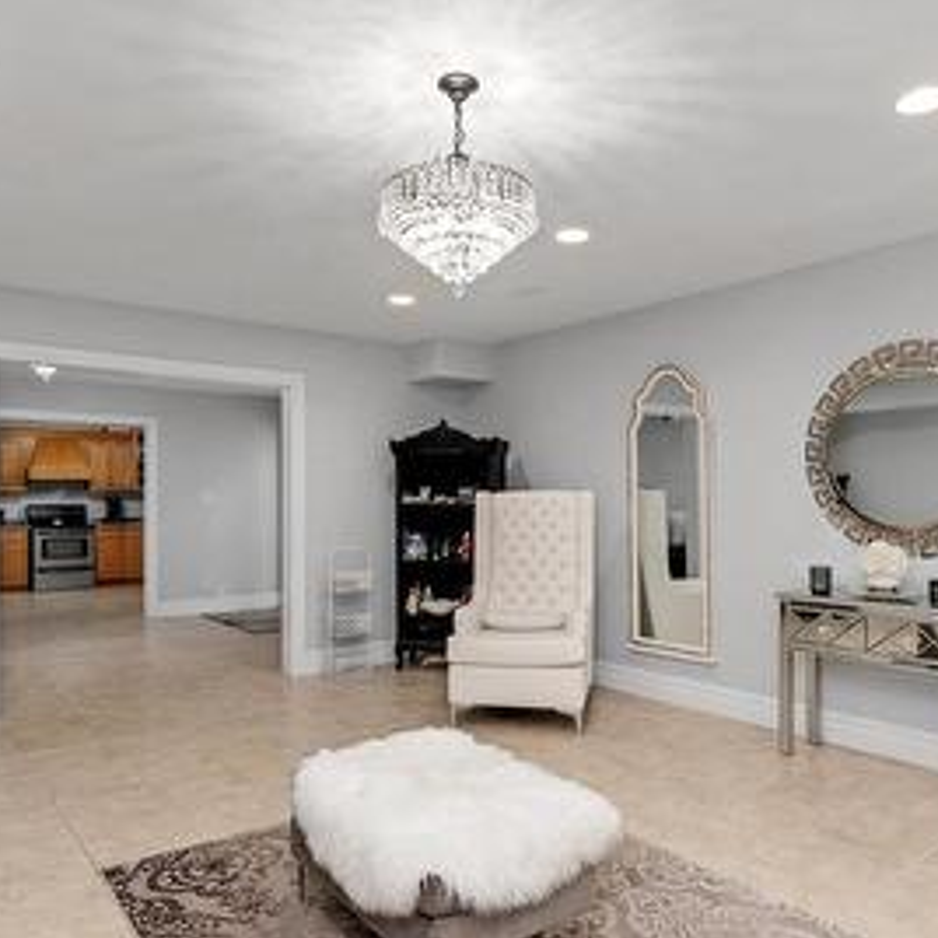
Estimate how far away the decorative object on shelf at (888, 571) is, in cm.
373.6
